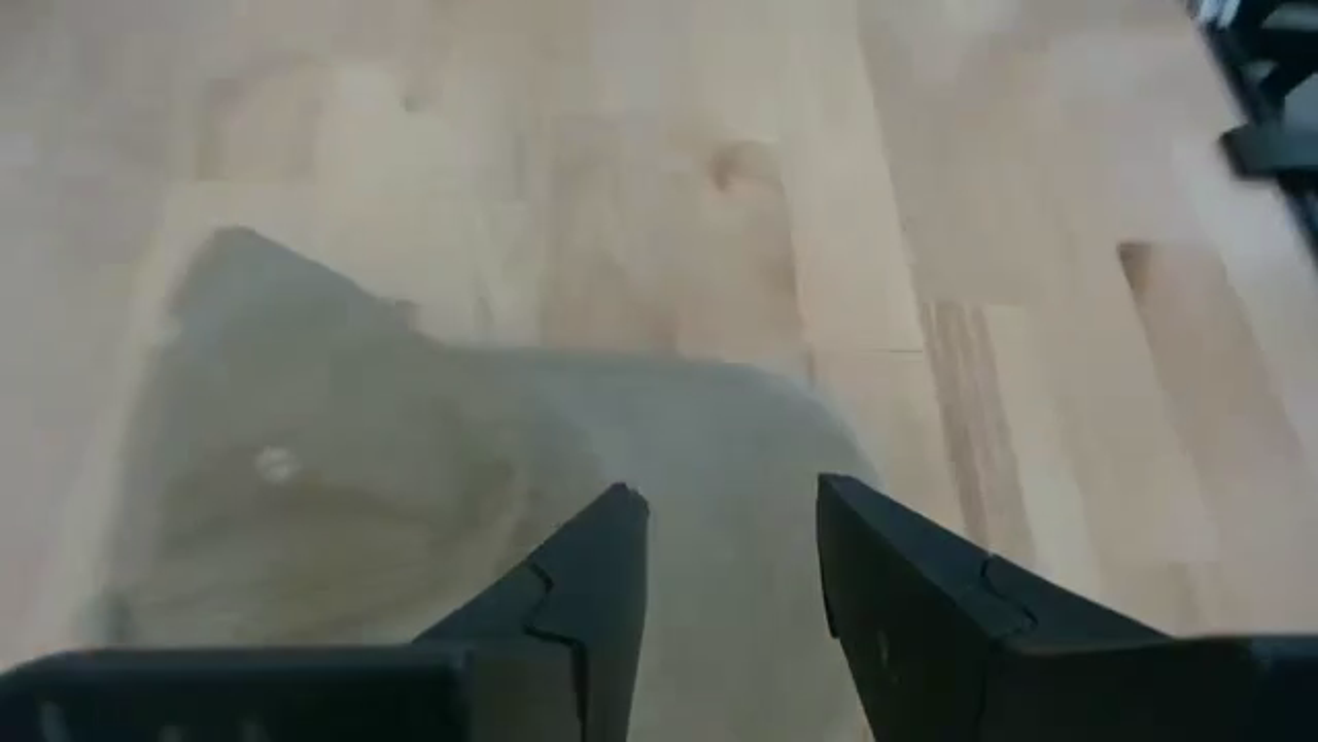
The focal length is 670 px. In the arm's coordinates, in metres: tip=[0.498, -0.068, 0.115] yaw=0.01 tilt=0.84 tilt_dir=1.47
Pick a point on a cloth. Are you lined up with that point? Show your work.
Cloth: pixel (412, 497)
Going straight down, the gripper lands at: (655, 603)
Gap right in the picture ≈ -0.079 m
Gap up in the picture ≈ 0.031 m
Picture right, in the arm's axes = (cos(yaw), sin(yaw)) = (cos(0.01), sin(0.01)) = (1.000, 0.010)
Picture up, in the arm's axes = (-sin(yaw), cos(yaw)) = (-0.010, 1.000)
Move = gap right × picture right + gap up × picture up = -0.079 × (1.000, 0.010) + 0.031 × (-0.010, 1.000) = (-0.079, 0.030) m
New position = tip + move = (0.498, -0.068) + (-0.079, 0.030) = (0.419, -0.038) m
Distance to move = √((-0.079)² + 0.030²) = 0.085 m
Lined up (within 0.02 m)? 0.085 ≥ 0.02, so no
